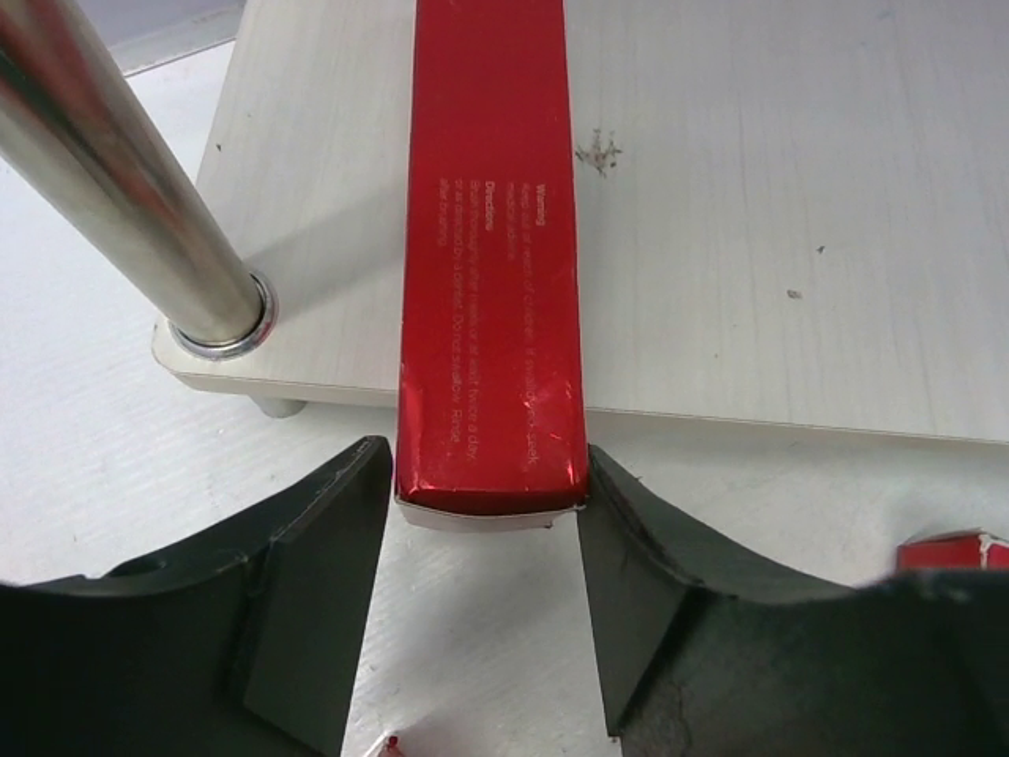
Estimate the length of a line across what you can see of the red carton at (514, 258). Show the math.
True size ≈ 3.9 cm
Edges: (405, 258), (576, 258)
Size in pixels = 576 - 405 = 171 px
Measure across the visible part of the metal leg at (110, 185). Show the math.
True size ≈ 2.4 cm
Edges: (64, 217), (167, 147)
Size in pixels = √((167 - 64)² + (217 - 147)²) = 125 px
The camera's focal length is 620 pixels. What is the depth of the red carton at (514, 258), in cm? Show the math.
Distance from the camera = focal length × true size / size in pixels = 620 × 3.9 / 171 = 14.1 cm
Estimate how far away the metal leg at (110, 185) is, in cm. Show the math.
Distance from the camera = focal length × true size / size in pixels = 620 × 2.4 / 125 = 11.9 cm
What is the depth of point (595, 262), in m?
0.195
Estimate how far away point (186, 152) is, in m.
0.277
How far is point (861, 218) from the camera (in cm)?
20.6
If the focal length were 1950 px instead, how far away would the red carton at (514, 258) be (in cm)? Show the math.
Distance from the camera = focal length × true size / size in pixels = 1950 × 3.9 / 171 = 44.5 cm
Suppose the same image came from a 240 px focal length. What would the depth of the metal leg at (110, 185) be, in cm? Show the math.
Distance from the camera = focal length × true size / size in pixels = 240 × 2.4 / 125 = 4.6 cm
